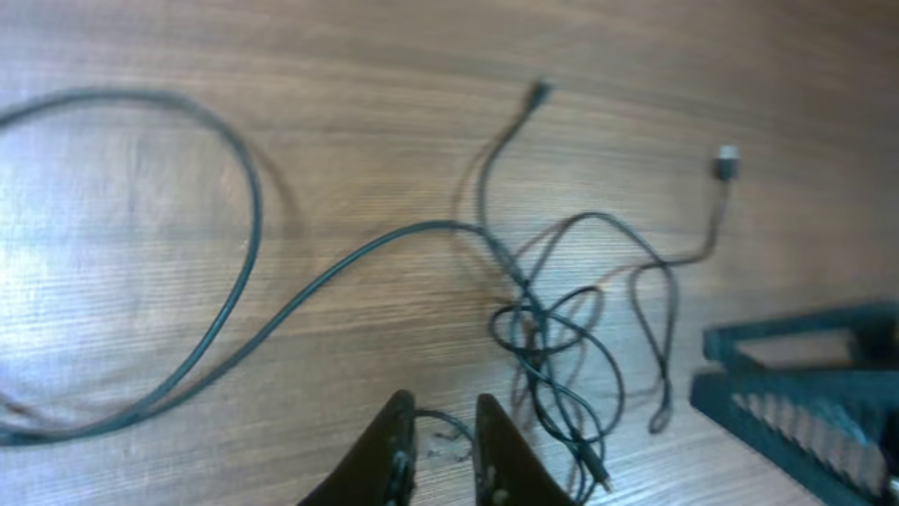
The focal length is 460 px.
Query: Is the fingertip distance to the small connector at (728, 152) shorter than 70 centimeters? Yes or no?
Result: yes
